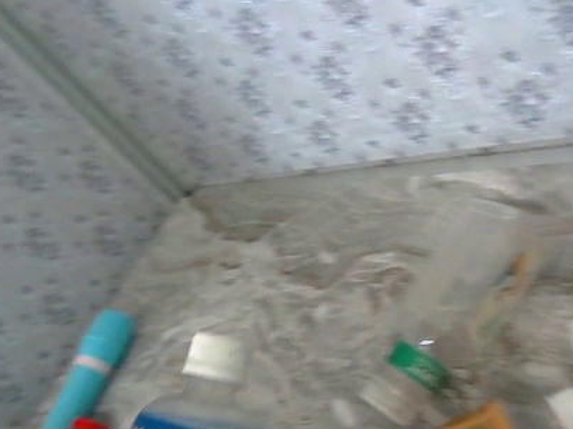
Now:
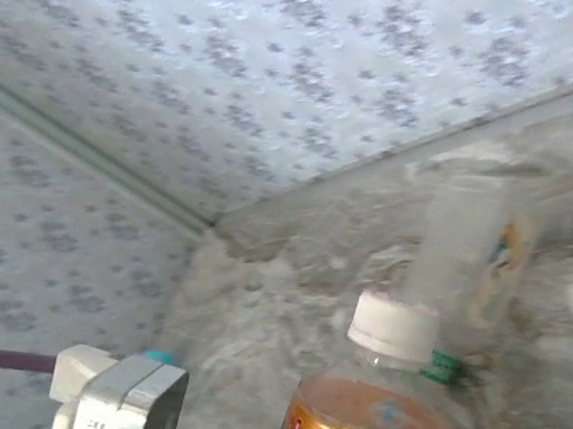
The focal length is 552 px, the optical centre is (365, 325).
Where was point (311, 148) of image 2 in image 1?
[314, 140]
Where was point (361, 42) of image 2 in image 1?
[394, 51]
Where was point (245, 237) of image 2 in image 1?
[226, 213]
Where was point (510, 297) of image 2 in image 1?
[504, 321]
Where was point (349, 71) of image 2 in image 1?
[375, 75]
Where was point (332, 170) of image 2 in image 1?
[329, 166]
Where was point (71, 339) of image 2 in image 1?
[18, 283]
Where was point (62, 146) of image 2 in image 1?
[47, 80]
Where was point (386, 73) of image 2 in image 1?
[410, 86]
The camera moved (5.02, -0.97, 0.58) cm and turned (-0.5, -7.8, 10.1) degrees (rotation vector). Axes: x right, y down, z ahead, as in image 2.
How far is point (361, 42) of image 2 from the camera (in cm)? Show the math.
Match in image 1: (394, 51)
Lens distortion: small
With the camera's turn undone = (394, 51) rotated by (0.5, 7.8, -10.1) degrees = (420, 35)
Parallax in x = 420 - 361 = 59 px
Pixels from centre = 420 - 365 = 55 px
Depth = (focal length * move right - pixels from centre * move ahead) / parallax = (552 * 5.02 - 55 * 0.58) / 59 = (2771.04 - 31.9) / 59 = 2739.14 / 59 = 46.4 cm
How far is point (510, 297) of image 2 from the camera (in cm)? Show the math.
Match in image 1: (504, 321)
Lens distortion: small
With the camera's turn undone = (504, 321) rotated by (0.5, 7.8, -10.1) degrees = (583, 284)
Parallax in x = 583 - 510 = 73 px
Pixels from centre = 583 - 365 = 218 px
Depth = (focal length * move right - pixels from centre * move ahead) / parallax = (552 * 5.02 - 218 * 0.58) / 73 = (2771.04 - 126.44) / 73 = 2644.6 / 73 = 36.2 cm
